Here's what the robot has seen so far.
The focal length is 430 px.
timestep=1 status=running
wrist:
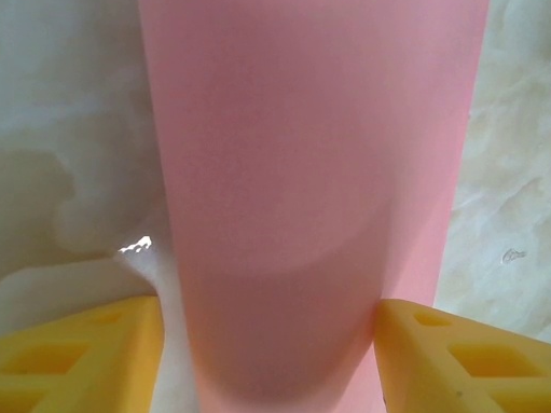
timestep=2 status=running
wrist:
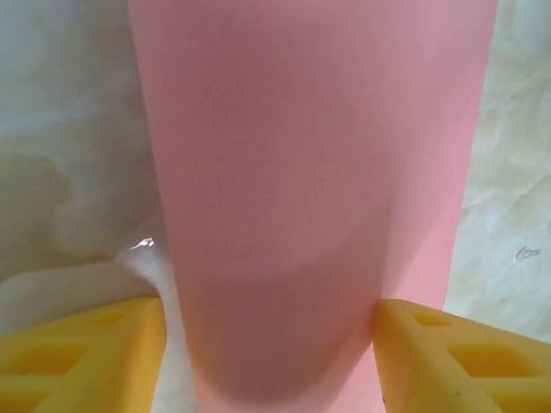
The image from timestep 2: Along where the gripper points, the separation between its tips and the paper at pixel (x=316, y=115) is 1.0 cm.
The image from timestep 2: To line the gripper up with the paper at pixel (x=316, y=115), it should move 0.9 cm right and 4.3 cm up.
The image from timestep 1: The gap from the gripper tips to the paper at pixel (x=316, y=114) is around 4.6 cm.
